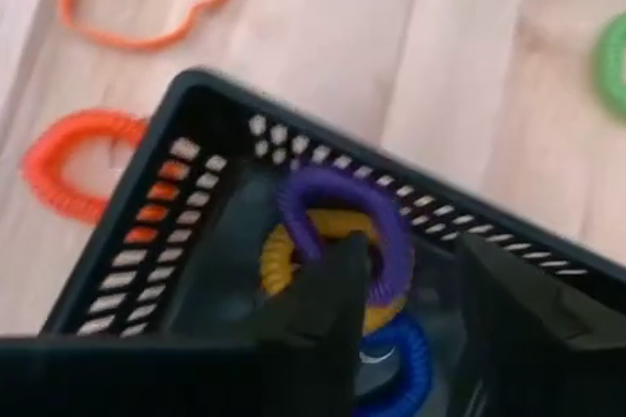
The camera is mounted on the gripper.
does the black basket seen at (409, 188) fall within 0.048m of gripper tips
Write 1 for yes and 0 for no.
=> 1
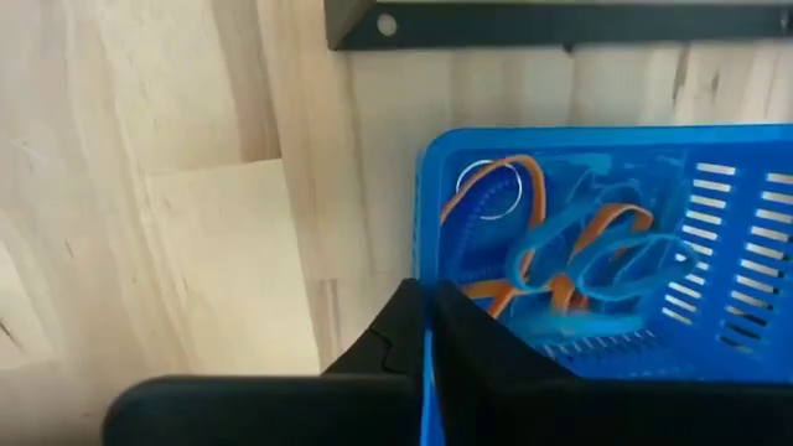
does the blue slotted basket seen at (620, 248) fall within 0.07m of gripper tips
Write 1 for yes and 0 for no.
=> 0
